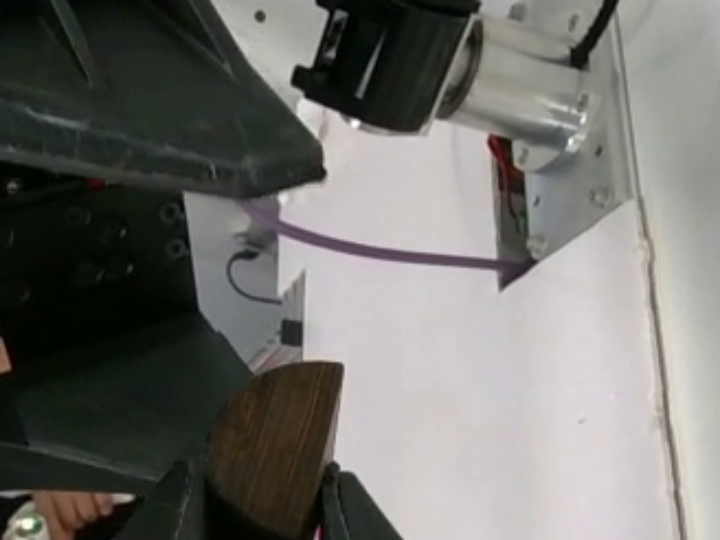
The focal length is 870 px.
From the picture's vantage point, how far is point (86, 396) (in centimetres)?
19.0

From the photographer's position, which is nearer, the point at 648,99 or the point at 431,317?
the point at 648,99

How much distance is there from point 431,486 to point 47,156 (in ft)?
1.73

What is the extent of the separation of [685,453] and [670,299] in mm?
78

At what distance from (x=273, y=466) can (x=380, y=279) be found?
656 mm

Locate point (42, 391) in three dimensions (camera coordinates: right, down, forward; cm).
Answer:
(-7.3, 2.8, 19.2)

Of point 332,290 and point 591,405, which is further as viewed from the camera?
point 332,290

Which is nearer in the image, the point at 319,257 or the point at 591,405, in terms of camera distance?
the point at 591,405

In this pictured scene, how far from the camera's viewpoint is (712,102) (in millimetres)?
447

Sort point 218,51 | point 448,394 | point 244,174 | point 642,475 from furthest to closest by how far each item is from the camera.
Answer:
point 448,394 > point 642,475 > point 218,51 > point 244,174

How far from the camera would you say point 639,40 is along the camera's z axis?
51.1 cm

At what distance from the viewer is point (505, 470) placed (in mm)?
535

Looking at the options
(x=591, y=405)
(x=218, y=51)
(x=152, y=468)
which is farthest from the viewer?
(x=591, y=405)

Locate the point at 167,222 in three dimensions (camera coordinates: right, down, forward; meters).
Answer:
(-0.046, -0.011, 0.208)

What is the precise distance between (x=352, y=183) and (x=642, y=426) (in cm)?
50.9

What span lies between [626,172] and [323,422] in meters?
0.40

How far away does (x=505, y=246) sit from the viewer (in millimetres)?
584

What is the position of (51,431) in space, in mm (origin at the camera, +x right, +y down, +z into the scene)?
(-67, 35, 180)

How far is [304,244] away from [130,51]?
0.85m

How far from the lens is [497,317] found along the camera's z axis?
0.58 meters

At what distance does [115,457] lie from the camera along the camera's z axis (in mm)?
172

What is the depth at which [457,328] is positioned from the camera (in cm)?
63.0

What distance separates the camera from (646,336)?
450 mm
